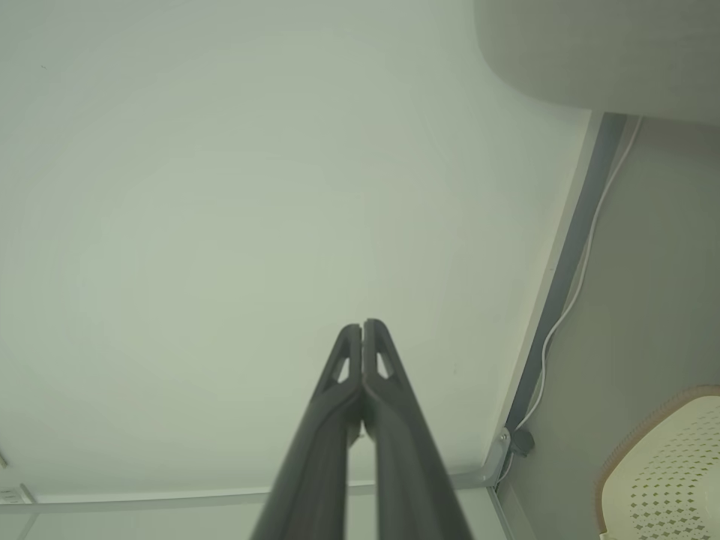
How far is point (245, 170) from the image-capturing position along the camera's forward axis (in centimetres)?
60.2

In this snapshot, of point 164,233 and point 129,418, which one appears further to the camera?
point 129,418

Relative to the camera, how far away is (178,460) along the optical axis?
31.95 inches

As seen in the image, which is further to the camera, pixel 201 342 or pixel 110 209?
pixel 201 342

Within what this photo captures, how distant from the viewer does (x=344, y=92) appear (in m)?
0.58

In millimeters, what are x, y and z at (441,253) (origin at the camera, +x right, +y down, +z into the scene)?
(152, -30, 705)

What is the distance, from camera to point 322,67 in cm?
56.5

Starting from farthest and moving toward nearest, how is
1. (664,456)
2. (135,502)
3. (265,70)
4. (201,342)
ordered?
(135,502)
(201,342)
(265,70)
(664,456)

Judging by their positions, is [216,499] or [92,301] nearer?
[92,301]

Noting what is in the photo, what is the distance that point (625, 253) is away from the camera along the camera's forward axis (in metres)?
0.62

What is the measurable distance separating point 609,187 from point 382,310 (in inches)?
18.40

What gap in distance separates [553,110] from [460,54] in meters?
0.18

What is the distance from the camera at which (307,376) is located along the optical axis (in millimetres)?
767

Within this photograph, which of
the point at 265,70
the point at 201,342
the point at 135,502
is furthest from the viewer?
the point at 135,502

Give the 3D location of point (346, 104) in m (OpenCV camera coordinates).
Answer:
(-0.021, -0.254, 0.590)

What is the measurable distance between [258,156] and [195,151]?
9.4 cm

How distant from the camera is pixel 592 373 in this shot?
68.3 cm

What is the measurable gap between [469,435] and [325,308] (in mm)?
518

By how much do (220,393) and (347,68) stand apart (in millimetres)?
650

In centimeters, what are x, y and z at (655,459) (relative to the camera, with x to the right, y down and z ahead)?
(33.7, 21.5, 39.4)

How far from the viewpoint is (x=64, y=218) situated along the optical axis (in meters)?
0.59

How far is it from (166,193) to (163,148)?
2.63 inches

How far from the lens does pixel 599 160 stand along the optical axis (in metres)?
0.66
